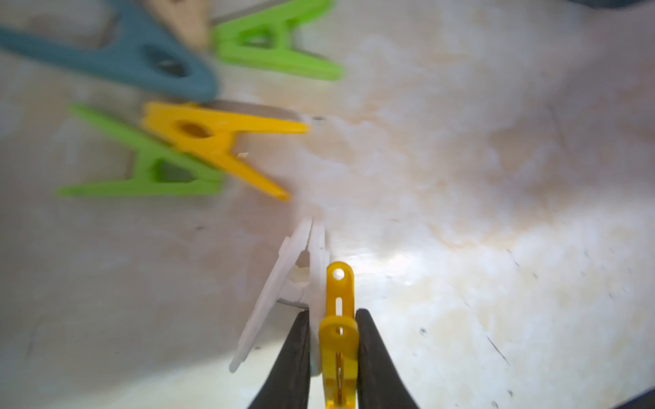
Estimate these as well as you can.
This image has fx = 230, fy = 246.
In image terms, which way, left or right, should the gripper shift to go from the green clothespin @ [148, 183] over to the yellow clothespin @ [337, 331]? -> Right
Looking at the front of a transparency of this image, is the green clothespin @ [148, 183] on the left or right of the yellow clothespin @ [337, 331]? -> Left
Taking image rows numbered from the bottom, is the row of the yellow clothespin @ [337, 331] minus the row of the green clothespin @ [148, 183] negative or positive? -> Negative
